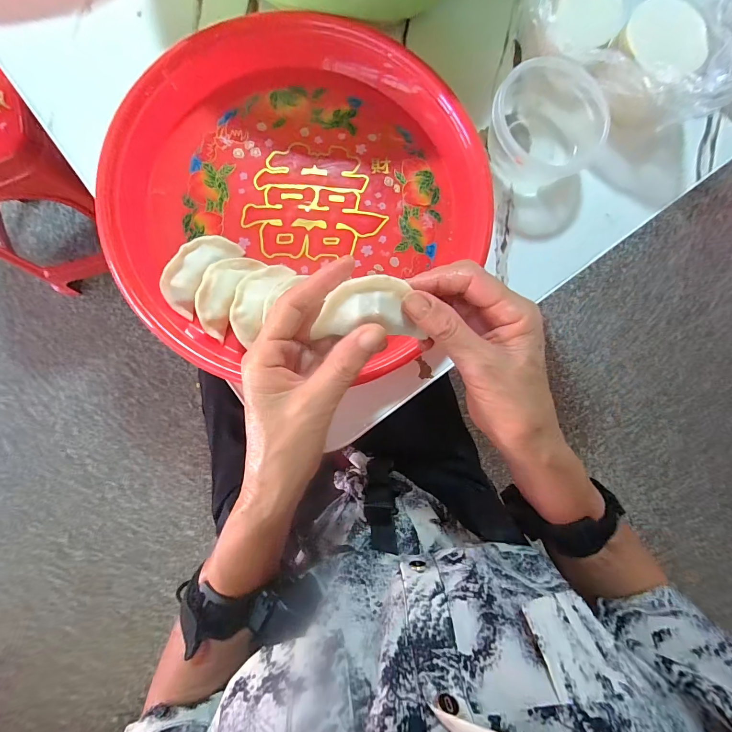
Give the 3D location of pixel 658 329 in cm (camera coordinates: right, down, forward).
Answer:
(83.4, -10.5, 101.0)

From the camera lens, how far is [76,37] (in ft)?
1.02

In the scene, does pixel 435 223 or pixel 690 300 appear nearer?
pixel 435 223

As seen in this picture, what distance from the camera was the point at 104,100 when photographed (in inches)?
12.50

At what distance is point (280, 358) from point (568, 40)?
38.2 centimetres

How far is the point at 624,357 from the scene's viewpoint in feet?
3.29

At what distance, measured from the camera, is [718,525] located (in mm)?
938

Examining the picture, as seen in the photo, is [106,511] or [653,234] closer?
[106,511]

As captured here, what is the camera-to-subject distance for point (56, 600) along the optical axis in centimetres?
86.5

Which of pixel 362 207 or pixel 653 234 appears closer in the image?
pixel 362 207

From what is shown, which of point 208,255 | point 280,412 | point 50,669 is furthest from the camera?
point 50,669

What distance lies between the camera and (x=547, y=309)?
3.293ft

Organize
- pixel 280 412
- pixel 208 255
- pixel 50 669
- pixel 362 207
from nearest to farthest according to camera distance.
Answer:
pixel 280 412
pixel 208 255
pixel 362 207
pixel 50 669

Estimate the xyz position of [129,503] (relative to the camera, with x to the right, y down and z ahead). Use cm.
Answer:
(-60.9, 35.4, 91.1)

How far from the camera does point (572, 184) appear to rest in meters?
0.35

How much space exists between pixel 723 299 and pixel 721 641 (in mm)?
1175

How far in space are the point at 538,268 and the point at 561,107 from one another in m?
0.15

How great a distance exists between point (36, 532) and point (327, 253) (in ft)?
3.60

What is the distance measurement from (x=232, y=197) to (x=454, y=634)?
1.182ft

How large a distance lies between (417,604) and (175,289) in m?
0.29

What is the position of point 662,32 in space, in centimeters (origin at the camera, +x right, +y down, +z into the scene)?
(25.9, -29.2, 31.0)

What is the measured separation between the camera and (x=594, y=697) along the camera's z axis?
0.16 metres

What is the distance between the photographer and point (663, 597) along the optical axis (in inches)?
10.15
